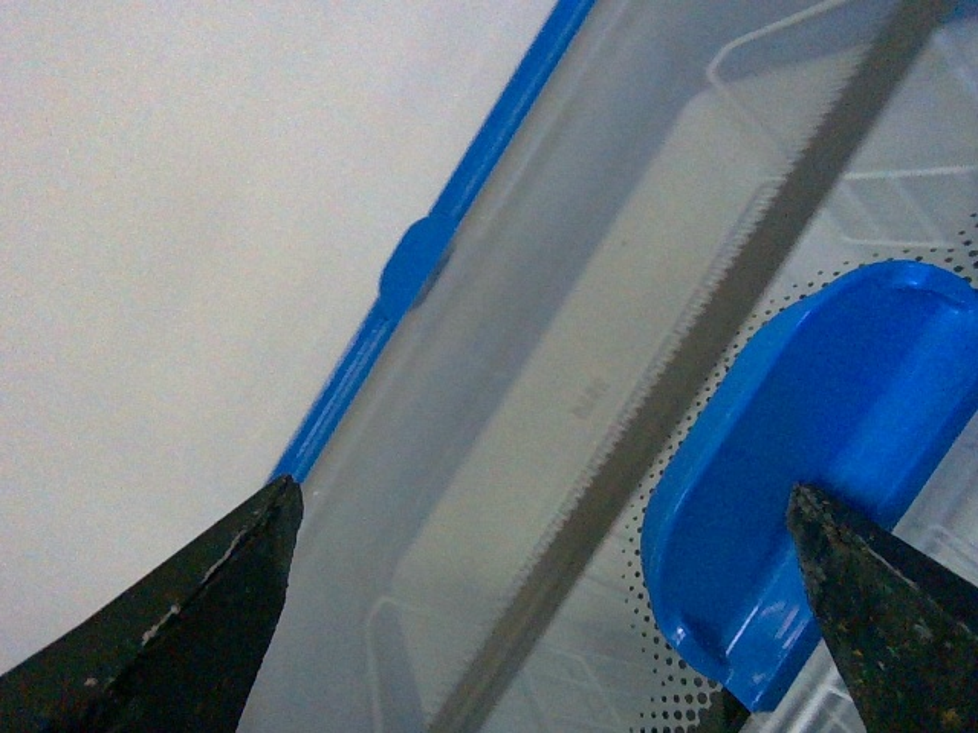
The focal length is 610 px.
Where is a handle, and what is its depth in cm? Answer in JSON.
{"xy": [488, 142], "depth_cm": 43.7}
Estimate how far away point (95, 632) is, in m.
0.064
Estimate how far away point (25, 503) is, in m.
0.426
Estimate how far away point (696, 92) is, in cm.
40.9
